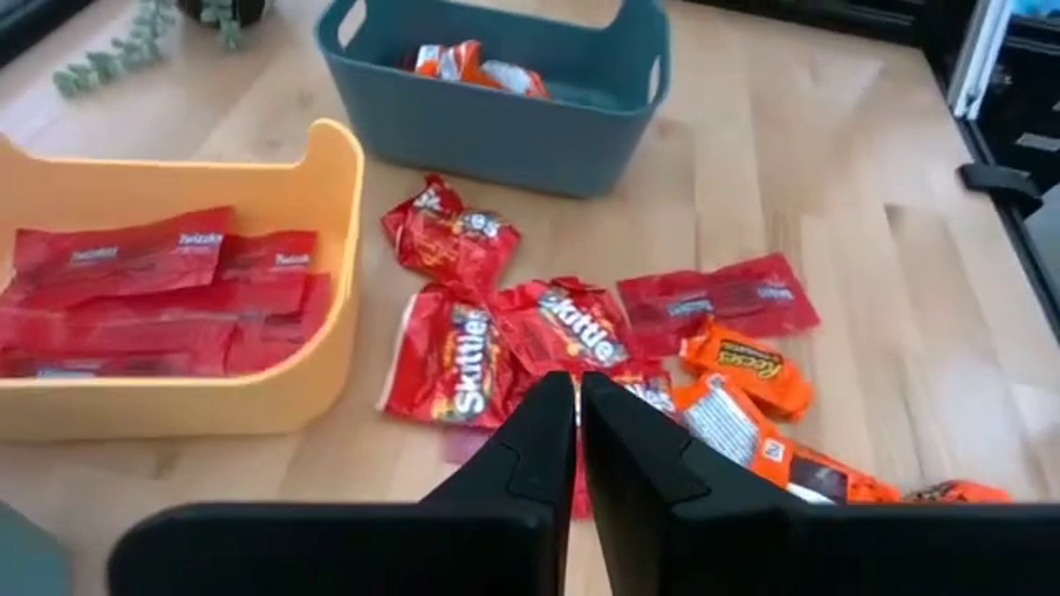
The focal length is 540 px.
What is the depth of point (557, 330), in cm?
27.7
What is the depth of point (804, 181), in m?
0.394
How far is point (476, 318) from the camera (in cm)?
27.9
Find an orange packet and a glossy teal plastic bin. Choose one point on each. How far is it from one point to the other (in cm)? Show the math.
Orange packet: at (719, 350), depth ≈ 28.3 cm
Glossy teal plastic bin: at (550, 146), depth ≈ 31.1 cm
Offset across the image ≈ 14.6 cm
Depth offset = 31.1 - 28.3 = 2.8 cm
Total distance = sqrt(offset across the image^2 + depth offset^2) = sqrt(14.6^2 + 2.8^2) = 14.9 cm
